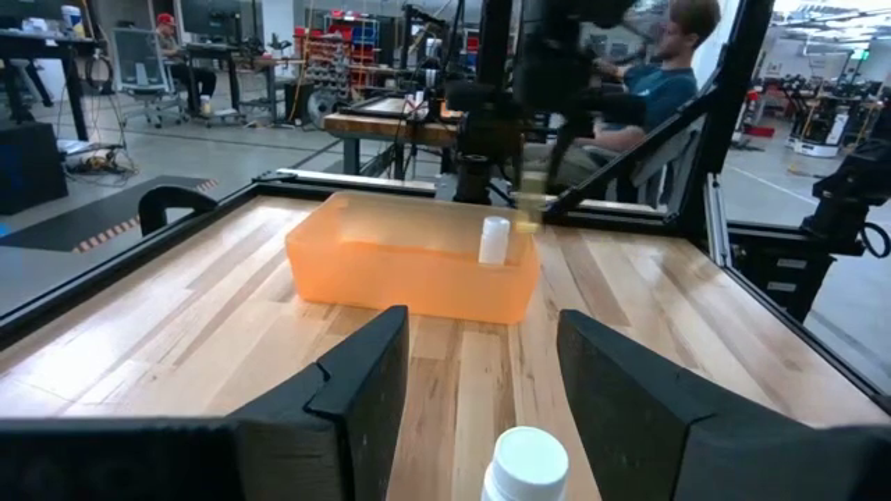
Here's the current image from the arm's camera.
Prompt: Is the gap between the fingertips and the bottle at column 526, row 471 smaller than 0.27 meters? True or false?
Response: true

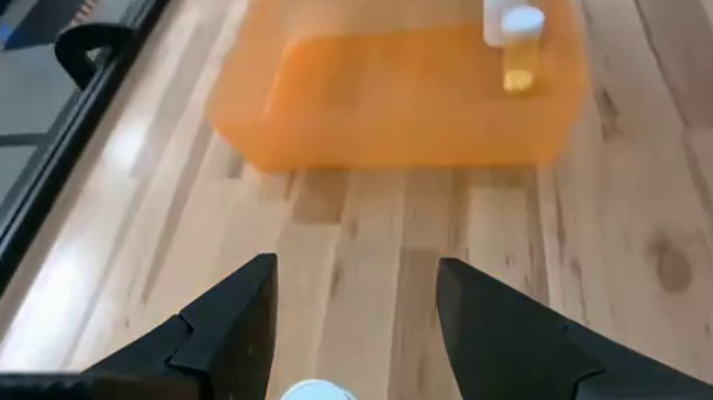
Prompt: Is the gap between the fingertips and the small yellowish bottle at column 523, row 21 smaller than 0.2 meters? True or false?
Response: false

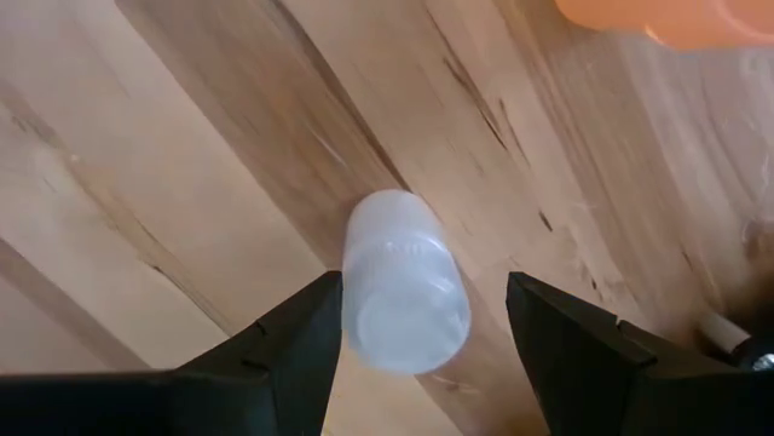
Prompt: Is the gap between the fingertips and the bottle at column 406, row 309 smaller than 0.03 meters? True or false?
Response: true

